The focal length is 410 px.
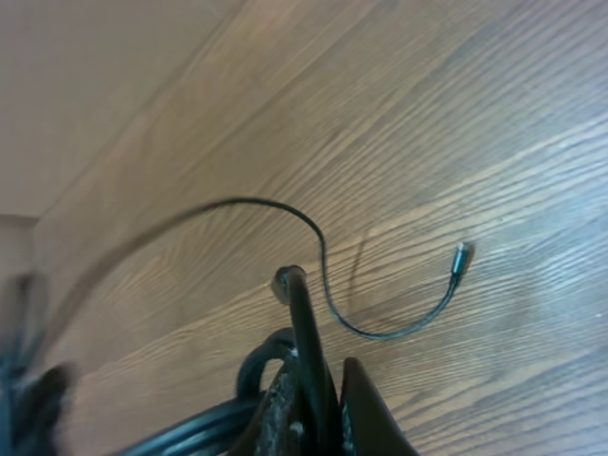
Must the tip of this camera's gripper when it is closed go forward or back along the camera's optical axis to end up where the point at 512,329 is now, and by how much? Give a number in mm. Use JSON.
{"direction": "forward", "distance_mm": 234}

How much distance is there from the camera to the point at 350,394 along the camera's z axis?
0.239 ft

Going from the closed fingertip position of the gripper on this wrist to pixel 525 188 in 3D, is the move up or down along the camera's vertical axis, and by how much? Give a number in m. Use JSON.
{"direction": "up", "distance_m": 0.068}

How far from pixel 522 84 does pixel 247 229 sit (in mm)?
350

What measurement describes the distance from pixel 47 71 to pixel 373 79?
47.3 cm

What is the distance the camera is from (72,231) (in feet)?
2.821

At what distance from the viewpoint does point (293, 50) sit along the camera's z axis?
19.77 inches

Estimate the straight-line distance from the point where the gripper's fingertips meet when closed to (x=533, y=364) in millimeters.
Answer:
295

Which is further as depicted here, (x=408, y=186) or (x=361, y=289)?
(x=361, y=289)

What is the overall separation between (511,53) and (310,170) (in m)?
0.233

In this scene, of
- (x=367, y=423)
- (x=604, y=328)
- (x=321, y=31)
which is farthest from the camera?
(x=321, y=31)

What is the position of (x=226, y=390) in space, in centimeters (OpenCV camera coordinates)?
(-10.0, 21.3, 54.6)

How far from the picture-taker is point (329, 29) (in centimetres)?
46.8

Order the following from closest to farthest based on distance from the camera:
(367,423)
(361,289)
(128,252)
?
1. (367,423)
2. (361,289)
3. (128,252)

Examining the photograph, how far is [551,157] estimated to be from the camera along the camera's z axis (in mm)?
316

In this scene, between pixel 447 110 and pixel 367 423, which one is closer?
pixel 367 423

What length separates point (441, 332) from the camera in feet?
1.202

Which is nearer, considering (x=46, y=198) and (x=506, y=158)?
(x=506, y=158)

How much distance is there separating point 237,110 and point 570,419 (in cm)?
49.8

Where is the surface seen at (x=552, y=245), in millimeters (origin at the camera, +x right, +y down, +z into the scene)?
(199, 14, 312)

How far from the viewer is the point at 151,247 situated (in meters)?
0.674

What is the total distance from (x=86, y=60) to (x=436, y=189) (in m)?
0.528

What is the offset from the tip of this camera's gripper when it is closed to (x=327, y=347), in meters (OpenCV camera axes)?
(0.019, 0.096, 0.352)

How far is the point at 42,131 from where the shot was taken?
2.330 feet

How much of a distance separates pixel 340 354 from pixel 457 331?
0.435 feet

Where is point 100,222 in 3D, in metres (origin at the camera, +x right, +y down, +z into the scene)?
(-0.372, -0.011, 0.785)

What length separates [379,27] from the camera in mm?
425
